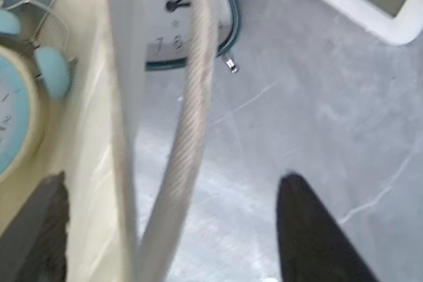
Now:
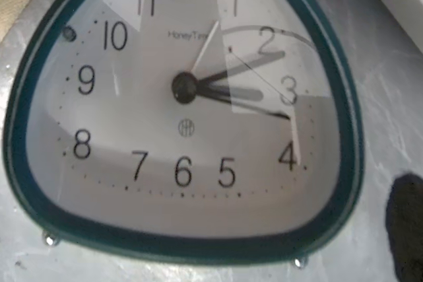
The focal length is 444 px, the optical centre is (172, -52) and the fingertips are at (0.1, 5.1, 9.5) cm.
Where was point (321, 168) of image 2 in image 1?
[225, 19]
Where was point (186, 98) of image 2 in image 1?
[172, 10]
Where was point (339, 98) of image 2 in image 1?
out of view
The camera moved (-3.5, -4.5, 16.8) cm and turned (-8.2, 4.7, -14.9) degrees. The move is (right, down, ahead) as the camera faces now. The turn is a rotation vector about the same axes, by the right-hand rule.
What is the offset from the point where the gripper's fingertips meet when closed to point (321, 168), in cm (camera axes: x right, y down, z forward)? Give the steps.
Match in image 1: (225, 19)
Lens distortion: small
Corrected for the turn = (225, 19) rotated by (8.2, -4.7, 14.9) degrees = (177, -38)
Parallax in y = -38 - 168 = -206 px
Pixels from centre = -38 - (-52) = 14 px
Depth = (focal length * move down - pixels from centre * move ahead) / parallax = (444 * (-4.5) - 14 * 16.8) / (-206) = (-1998 - 235.2) / (-206) = -2233.2 / (-206) = 10.8 cm
Right of the camera ~ 3.6 cm
Down from the camera ~ 5.0 cm
Offset = (right, down, depth) - fingertips = (3.6, 5.0, 10.8) - (0.1, 5.1, 9.5) = (3.5, -0.1, 1.3) cm
Between the fingers? maybe
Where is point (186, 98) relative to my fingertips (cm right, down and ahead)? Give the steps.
Match in image 1: (172, 10)
Lens distortion: small
Corrected for the turn = (172, 10) rotated by (8.2, -4.7, 14.9) degrees = (128, -60)
Parallax in y = -60 - 98 = -158 px
Pixels from centre = -60 - (-52) = -8 px
Depth = (focal length * move down - pixels from centre * move ahead) / parallax = (444 * (-4.5) - (-8) * 16.8) / (-158) = (-1998 - (-134.4)) / (-158) = -1863.6 / (-158) = 11.8 cm
Right of the camera ~ 0.3 cm
Down from the camera ~ 3.7 cm
Offset = (right, down, depth) - fingertips = (0.3, 3.7, 11.8) - (0.1, 5.1, 9.5) = (0.2, -1.4, 2.3) cm
Between the fingers? no
